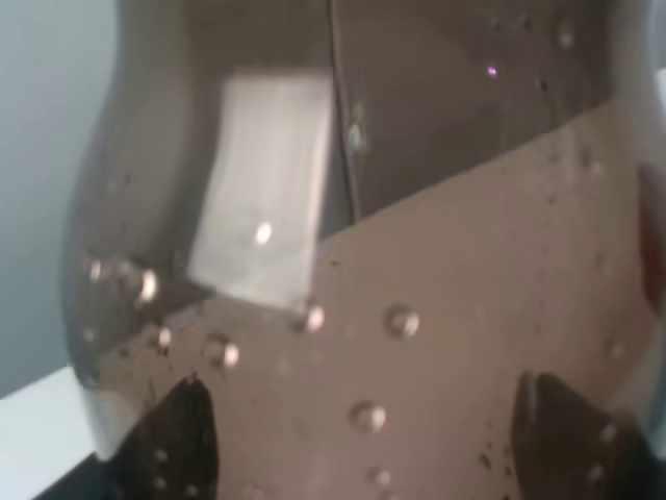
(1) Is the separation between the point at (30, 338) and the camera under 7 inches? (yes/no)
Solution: No
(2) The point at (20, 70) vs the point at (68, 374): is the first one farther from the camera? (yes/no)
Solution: Yes
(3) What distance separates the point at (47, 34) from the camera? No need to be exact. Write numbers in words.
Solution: Sixteen inches
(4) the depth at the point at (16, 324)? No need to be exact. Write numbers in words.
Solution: Fifteen inches
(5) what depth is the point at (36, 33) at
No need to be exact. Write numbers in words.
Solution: Sixteen inches
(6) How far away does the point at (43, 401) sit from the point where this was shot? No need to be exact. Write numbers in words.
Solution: Thirteen inches
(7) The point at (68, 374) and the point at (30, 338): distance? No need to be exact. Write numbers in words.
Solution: Two inches
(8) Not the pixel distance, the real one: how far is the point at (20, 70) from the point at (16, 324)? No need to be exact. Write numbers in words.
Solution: Six inches
